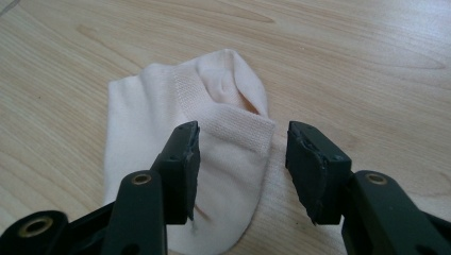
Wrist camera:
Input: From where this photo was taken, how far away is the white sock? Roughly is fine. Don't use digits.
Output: twelve centimetres
